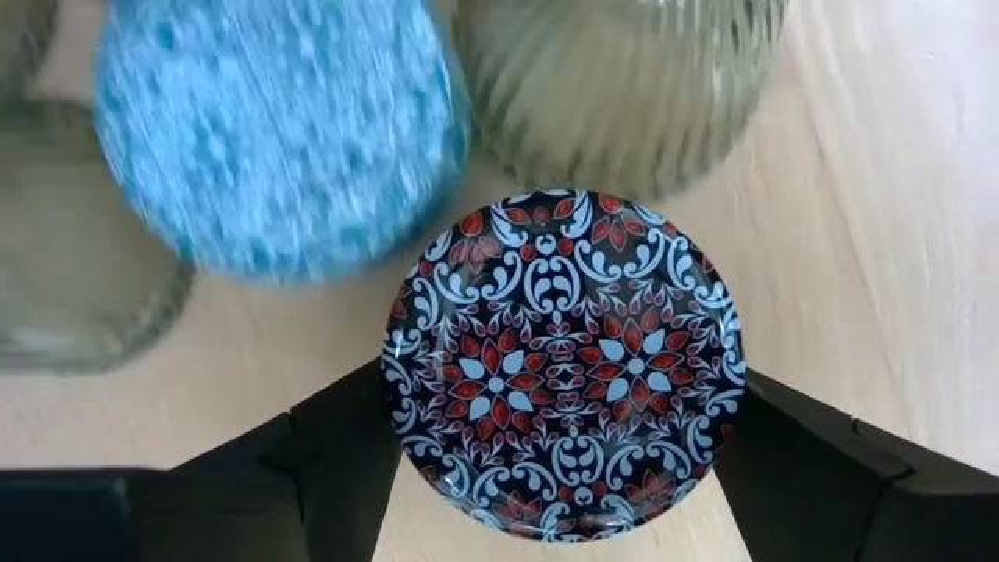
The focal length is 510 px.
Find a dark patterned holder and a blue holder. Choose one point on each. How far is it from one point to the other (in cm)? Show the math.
Dark patterned holder: at (565, 364), depth ~ 8.4 cm
Blue holder: at (275, 133), depth ~ 8.7 cm
Gap in the image plane ~ 6.4 cm
Depth gap = 8.7 - 8.4 = 0.3 cm
Distance = sqrt(gap in the image plane**2 + depth gap**2) = sqrt(6.4**2 + 0.3**2) = 6.4 cm
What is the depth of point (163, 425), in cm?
13.9
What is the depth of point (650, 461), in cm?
8.5
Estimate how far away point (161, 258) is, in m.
0.13
